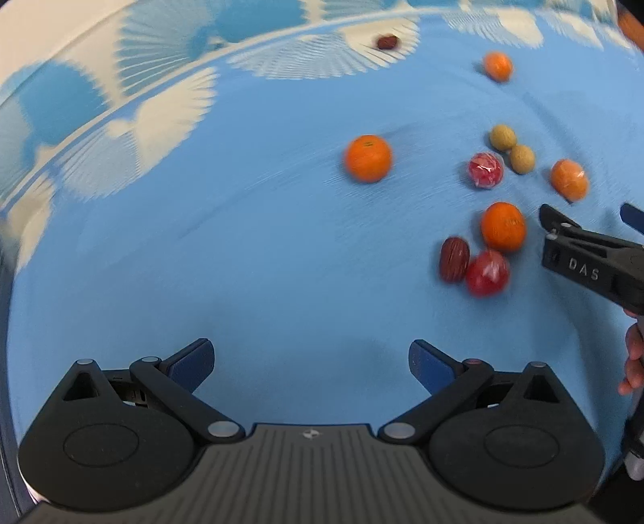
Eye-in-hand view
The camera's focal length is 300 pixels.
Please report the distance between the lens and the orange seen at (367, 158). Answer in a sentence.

The z-distance from the camera to the orange seen at (367, 158) is 8.6 inches.

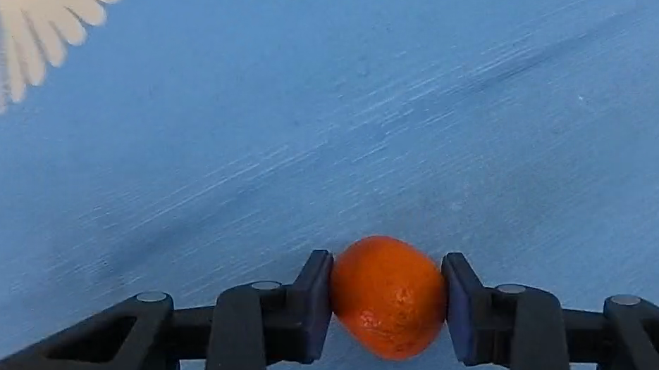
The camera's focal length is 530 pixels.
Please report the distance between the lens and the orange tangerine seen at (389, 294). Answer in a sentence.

The z-distance from the camera to the orange tangerine seen at (389, 294) is 5.0 inches.

